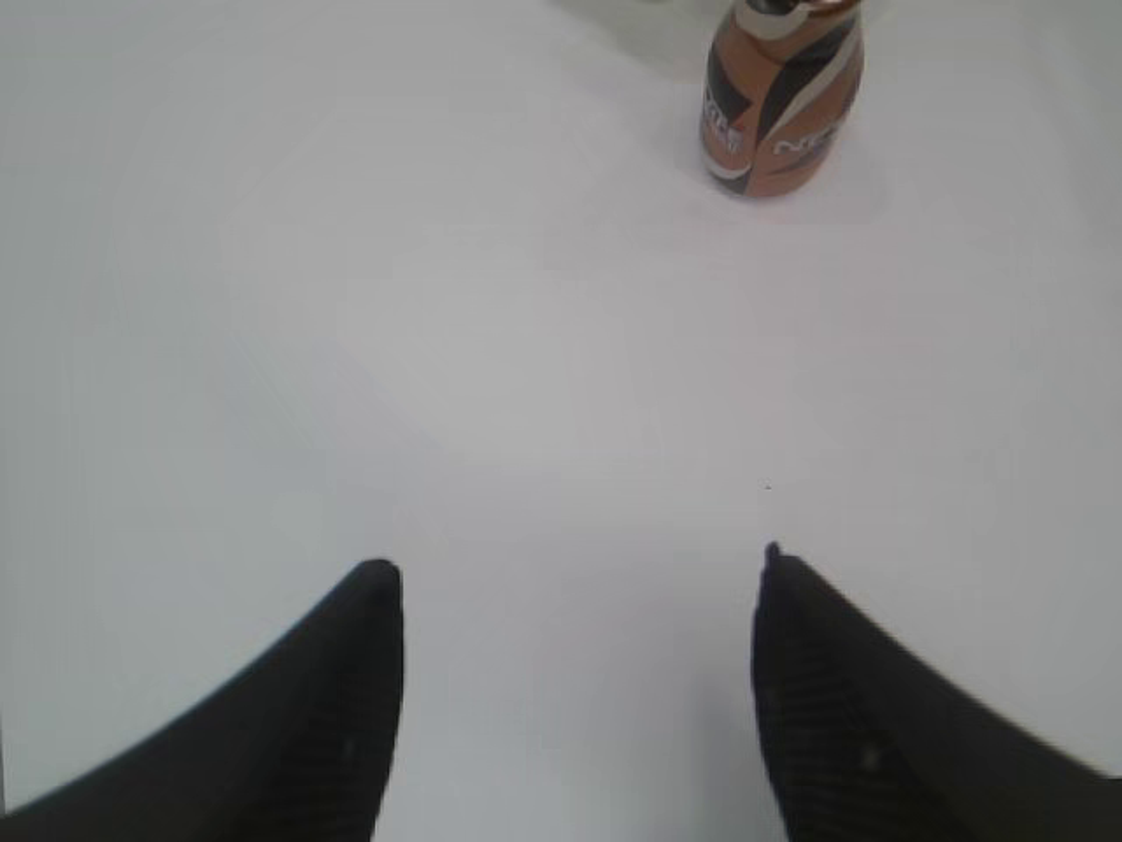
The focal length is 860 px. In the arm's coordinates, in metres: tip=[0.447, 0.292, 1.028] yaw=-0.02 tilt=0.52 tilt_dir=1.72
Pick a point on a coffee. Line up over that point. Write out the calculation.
Coffee: at (784, 97)
Spot straight below the gripper: (626, 548)
Error right in the picture ≈ 0.058 m
Error up in the picture ≈ 0.160 m
Picture right, in the arm's axes = (cos(yaw), sin(yaw)) = (cos(-0.02), sin(-0.02)) = (1.000, -0.020)
Picture up, in the arm's axes = (-sin(yaw), cos(yaw)) = (0.020, 1.000)
Move = error right × picture right + error up × picture up = 0.058 × (1.000, -0.020) + 0.160 × (0.020, 1.000) = (0.061, 0.159) m
Target = tip + move = (0.447, 0.292) + (0.061, 0.159) = (0.508, 0.451) m
Distance to move = √(0.061² + 0.159²) = 0.170 m
Lined up before moving (within 0.02 m)? 0.170 ≥ 0.02, so no
